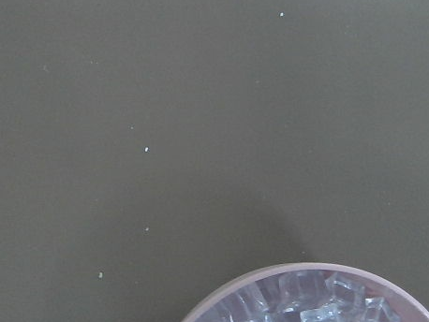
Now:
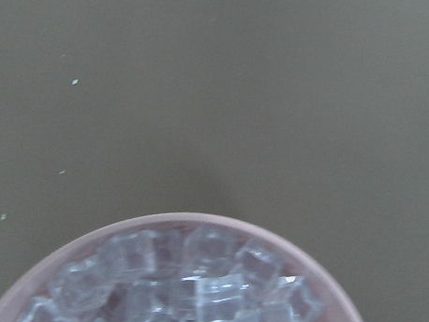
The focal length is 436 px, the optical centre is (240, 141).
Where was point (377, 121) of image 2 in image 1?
[400, 150]
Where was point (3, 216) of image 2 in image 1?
[100, 275]
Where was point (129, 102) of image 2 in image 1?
[194, 161]
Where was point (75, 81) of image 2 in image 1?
[145, 149]
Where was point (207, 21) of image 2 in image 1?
[251, 83]
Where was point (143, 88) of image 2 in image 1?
[205, 147]
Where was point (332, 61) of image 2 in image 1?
[357, 105]
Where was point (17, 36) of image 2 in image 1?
[90, 116]
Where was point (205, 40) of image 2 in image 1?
[251, 100]
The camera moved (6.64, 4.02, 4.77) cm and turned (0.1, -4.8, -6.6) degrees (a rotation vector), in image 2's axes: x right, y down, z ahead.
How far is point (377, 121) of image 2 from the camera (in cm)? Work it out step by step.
Same point in image 1: (400, 150)
Lens distortion: small
Corrected for the turn = (400, 150) rotated by (-0.1, 4.8, 6.6) degrees = (441, 172)
Disparity in x = 441 - 377 = 64 px
Pixels from centre = 441 - 240 = 201 px
Depth = (focal length * move right - pixels from centre * move ahead) / disparity = (436 * 6.64 - 201 * 4.77) / 64 = (2895.04 - 958.77) / 64 = 1936.27 / 64 = 30.3 cm
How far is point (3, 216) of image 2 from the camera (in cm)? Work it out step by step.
Same point in image 1: (100, 275)
Lens distortion: small
Corrected for the turn = (100, 275) rotated by (-0.1, 4.8, 6.6) degrees = (125, 258)
Disparity in x = 125 - 3 = 122 px
Pixels from centre = 125 - 240 = -115 px
Depth = (focal length * move right - pixels from centre * move ahead) / disparity = (436 * 6.64 - (-115) * 4.77) / 122 = (2895.04 - (-548.55)) / 122 = 3443.59 / 122 = 28.2 cm
